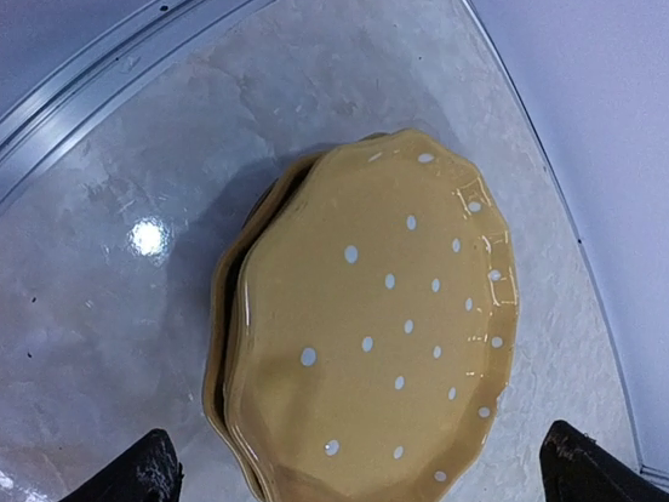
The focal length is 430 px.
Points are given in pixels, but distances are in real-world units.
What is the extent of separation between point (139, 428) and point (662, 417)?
0.81m

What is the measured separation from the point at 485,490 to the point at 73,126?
409 millimetres

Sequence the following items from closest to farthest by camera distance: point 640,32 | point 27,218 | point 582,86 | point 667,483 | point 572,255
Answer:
point 27,218, point 640,32, point 582,86, point 572,255, point 667,483

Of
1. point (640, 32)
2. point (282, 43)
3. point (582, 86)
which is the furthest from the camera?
point (582, 86)

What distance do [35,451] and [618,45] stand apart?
0.46 meters

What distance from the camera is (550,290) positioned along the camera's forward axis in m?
0.37

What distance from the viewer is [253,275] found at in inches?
5.57

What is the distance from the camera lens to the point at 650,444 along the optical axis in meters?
0.66

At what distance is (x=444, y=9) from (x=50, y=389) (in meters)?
0.34

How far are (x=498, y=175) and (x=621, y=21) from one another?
163 millimetres

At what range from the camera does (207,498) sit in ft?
0.65

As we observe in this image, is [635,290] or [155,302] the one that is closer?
[155,302]

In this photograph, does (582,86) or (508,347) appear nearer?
(508,347)

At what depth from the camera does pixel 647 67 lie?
0.825ft

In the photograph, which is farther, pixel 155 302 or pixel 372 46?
pixel 372 46

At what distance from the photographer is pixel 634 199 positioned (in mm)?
351

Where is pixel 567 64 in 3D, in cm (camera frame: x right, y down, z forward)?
(19.9, -15.9, 30.5)

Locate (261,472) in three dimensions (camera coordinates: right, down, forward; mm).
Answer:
(-29, 85, 148)

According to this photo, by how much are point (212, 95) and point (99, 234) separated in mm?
85

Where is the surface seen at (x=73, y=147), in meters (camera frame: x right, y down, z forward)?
(-0.115, -0.045, 0.161)

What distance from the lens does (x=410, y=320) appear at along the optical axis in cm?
21.4

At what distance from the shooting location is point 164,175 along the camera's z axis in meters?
0.18

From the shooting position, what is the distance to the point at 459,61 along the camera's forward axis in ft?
0.95
